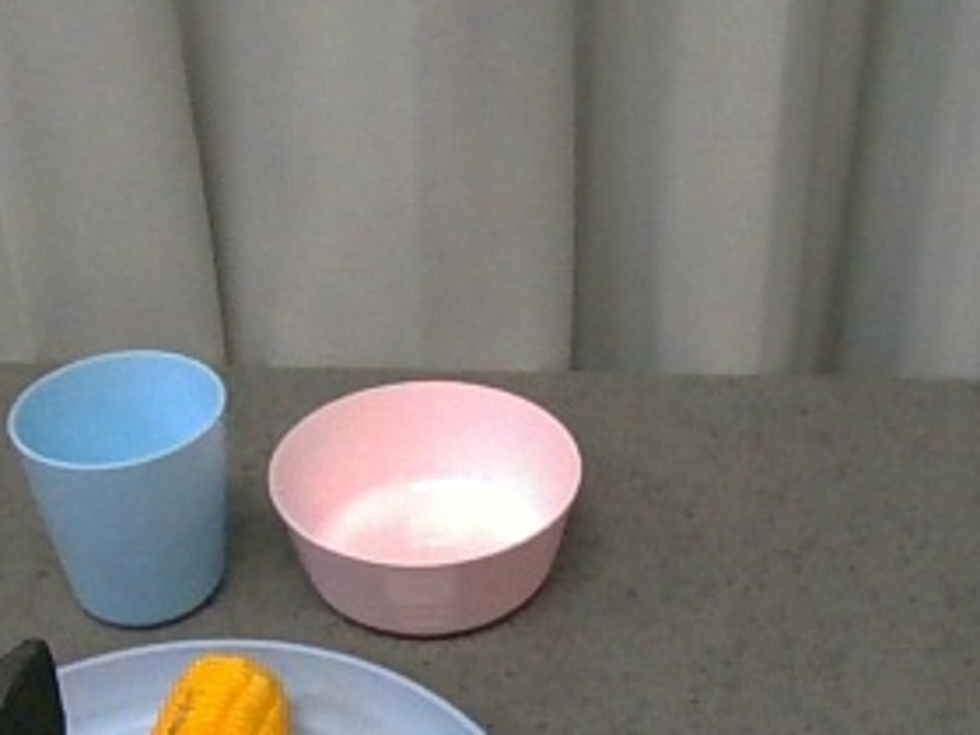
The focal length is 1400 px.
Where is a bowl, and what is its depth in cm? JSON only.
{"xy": [418, 495], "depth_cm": 58.5}
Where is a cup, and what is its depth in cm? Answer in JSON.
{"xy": [155, 484], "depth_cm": 48.5}
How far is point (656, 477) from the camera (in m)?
0.607
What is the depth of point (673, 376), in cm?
68.2
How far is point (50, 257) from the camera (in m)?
0.659
